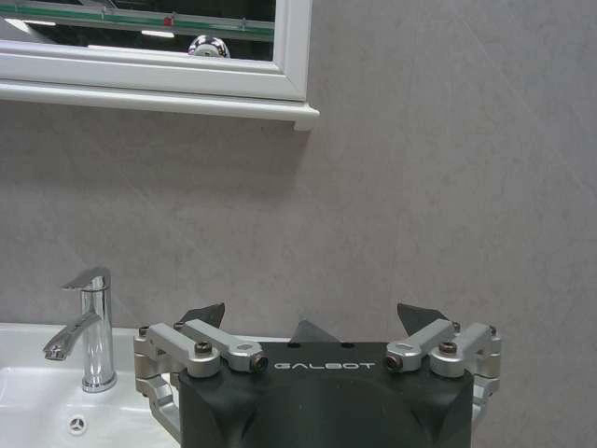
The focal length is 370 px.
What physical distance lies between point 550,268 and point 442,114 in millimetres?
346

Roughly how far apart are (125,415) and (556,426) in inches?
30.75

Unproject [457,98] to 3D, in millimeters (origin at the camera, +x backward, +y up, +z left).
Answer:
(-617, 219, -279)

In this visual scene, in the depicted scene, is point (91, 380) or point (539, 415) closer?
point (91, 380)

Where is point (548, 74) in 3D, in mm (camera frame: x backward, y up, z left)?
(-616, 260, -434)

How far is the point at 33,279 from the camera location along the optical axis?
2.076 ft

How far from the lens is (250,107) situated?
0.498 m

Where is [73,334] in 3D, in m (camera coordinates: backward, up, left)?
(-0.494, -0.148, 0.303)

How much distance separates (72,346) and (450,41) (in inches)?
29.19

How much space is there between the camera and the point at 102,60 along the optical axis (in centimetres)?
49.0

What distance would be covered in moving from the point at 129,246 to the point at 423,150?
538mm

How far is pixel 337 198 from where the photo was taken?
2.077 ft

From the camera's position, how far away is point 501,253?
65.2cm

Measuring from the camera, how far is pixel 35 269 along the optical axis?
24.82 inches

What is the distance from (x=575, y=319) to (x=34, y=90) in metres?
0.959

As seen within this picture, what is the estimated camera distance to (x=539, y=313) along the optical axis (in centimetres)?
66.7

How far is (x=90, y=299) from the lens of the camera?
1.780 feet

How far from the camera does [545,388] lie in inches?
27.00

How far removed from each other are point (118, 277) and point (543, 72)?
817 mm
